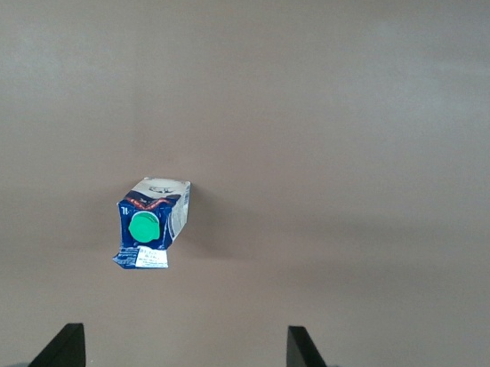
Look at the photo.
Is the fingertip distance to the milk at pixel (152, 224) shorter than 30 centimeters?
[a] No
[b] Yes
b

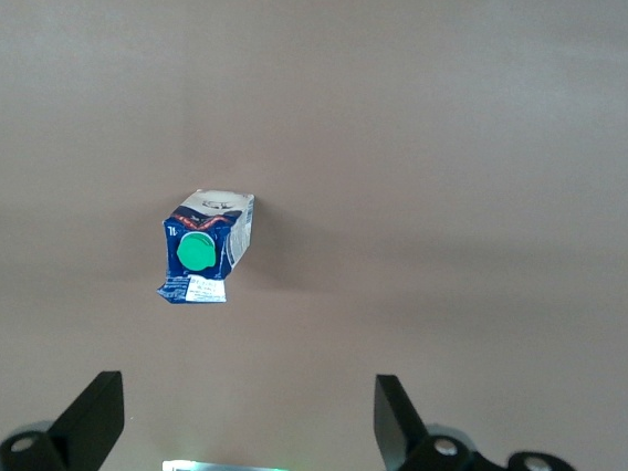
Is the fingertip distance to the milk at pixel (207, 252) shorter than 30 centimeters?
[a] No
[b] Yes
b

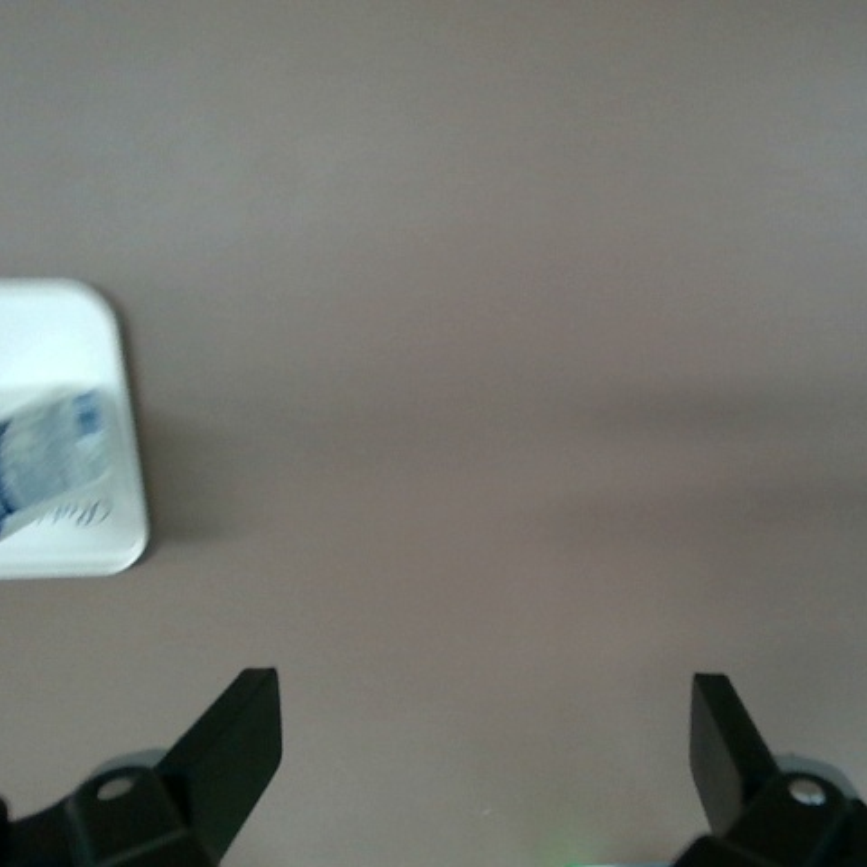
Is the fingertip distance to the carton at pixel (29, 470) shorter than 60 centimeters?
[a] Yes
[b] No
a

